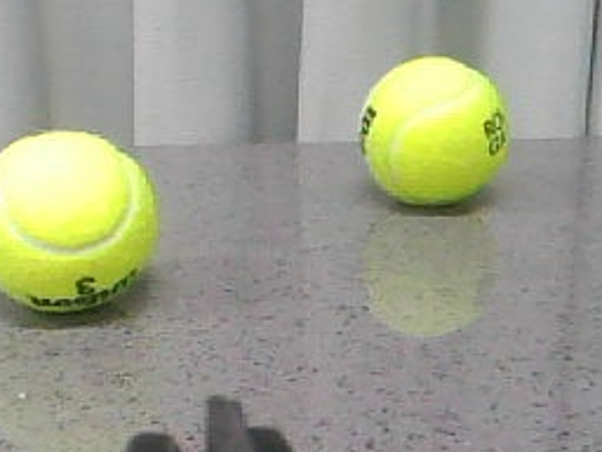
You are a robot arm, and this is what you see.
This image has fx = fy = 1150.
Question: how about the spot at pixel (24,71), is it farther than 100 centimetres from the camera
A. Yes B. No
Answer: B. No

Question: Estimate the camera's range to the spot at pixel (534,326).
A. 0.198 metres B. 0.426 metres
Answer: B. 0.426 metres

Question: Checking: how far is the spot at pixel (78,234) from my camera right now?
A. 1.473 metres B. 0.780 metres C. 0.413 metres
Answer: C. 0.413 metres

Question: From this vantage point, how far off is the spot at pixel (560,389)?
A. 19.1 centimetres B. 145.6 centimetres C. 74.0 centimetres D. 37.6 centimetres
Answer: D. 37.6 centimetres

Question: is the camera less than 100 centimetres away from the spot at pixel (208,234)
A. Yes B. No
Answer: A. Yes

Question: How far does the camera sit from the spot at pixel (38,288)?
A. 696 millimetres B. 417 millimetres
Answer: B. 417 millimetres

